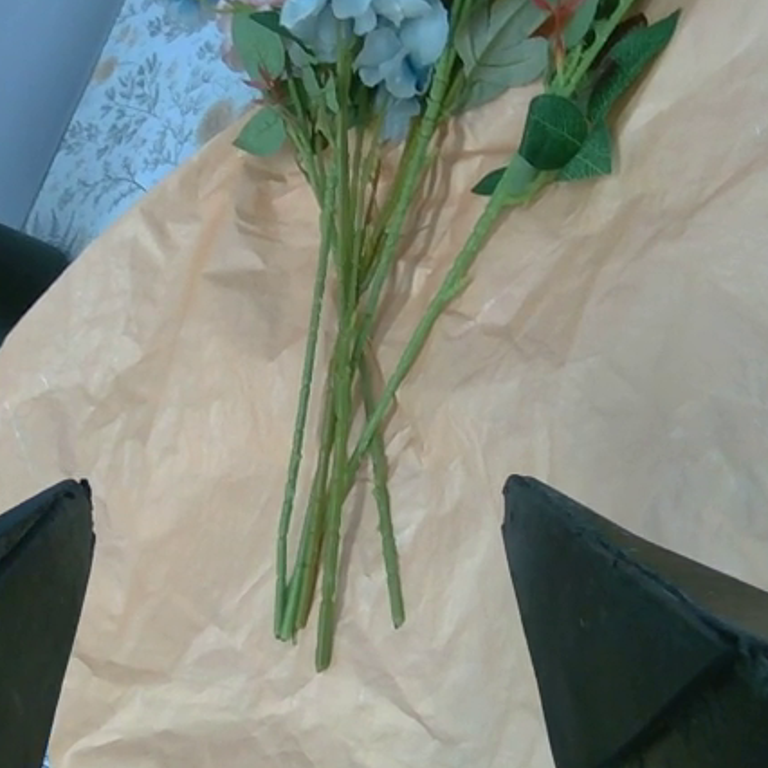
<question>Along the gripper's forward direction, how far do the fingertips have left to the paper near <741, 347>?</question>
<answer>~3.9 in</answer>
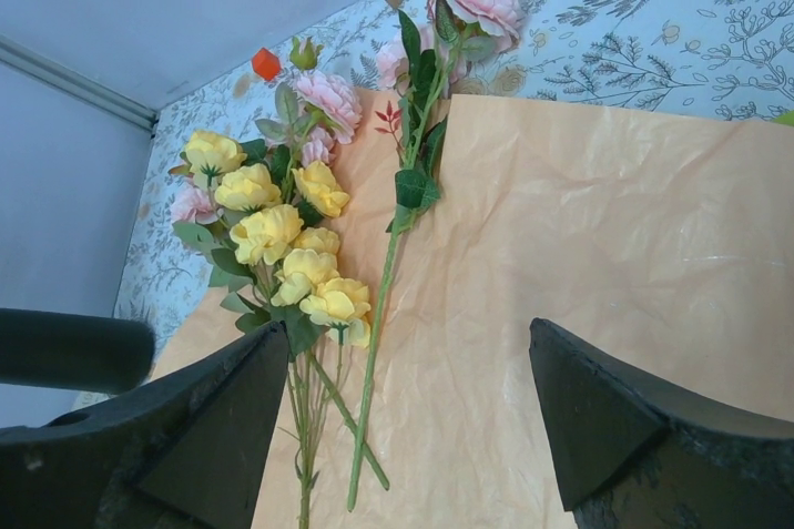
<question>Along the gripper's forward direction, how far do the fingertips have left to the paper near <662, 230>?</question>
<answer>~4.3 in</answer>
